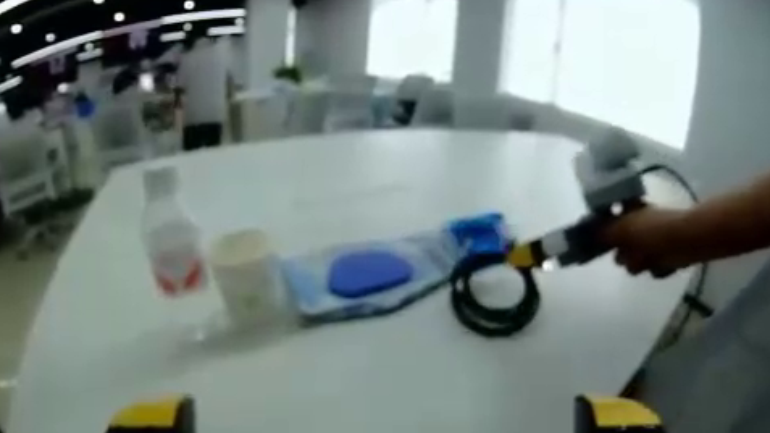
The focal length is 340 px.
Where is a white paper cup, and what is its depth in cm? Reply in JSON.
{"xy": [242, 262], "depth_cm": 29.2}
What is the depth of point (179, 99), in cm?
216.6
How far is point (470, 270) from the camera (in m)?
0.396
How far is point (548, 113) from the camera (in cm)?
239.7
